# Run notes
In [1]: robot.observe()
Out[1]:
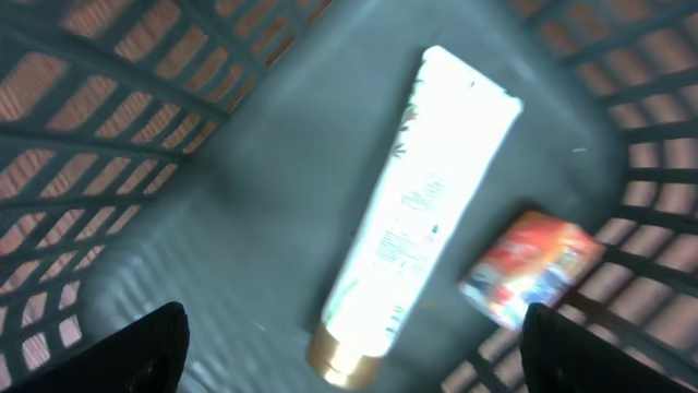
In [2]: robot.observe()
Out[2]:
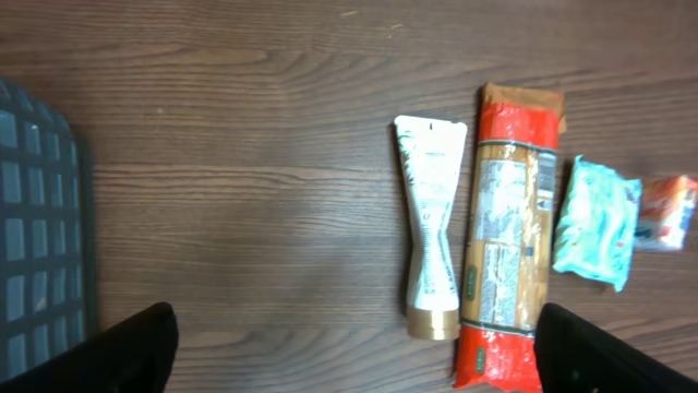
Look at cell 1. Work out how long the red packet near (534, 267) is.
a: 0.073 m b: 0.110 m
a
